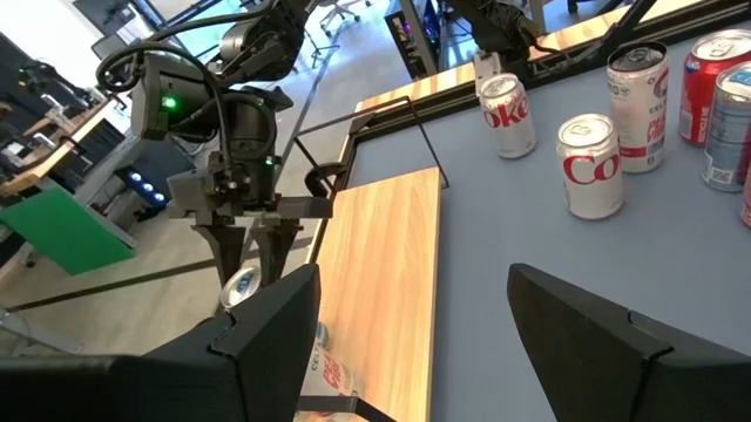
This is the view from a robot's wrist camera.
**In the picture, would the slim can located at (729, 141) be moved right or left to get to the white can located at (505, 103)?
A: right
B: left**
B

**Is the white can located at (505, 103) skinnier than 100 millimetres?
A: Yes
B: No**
A

